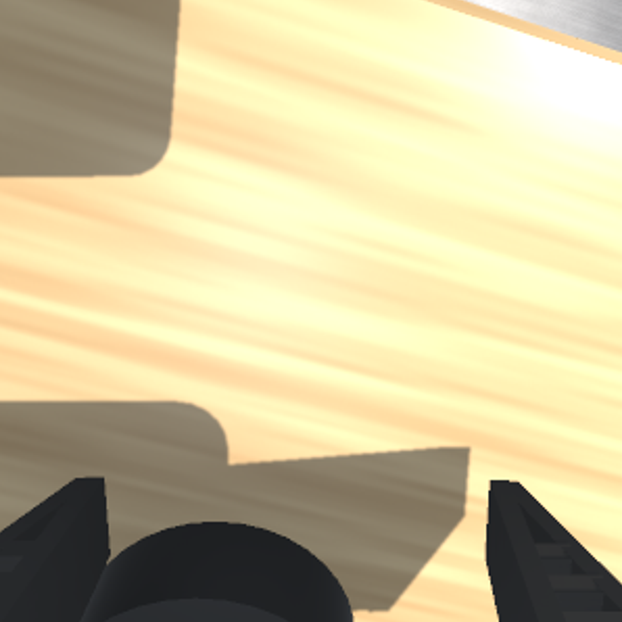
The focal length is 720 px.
What's the distance from my viewpoint to the spot at pixel (x=410, y=447)? A rough figure will do. 0.14 m
What's the distance from my viewpoint to the spot at pixel (x=531, y=324)? A rough figure will do. 0.13 m
What's the distance from my viewpoint to the spot at pixel (x=349, y=501)? A rough figure will do. 0.14 m
What's the distance from my viewpoint to the spot at pixel (x=312, y=309)? A rough figure will do. 0.13 m
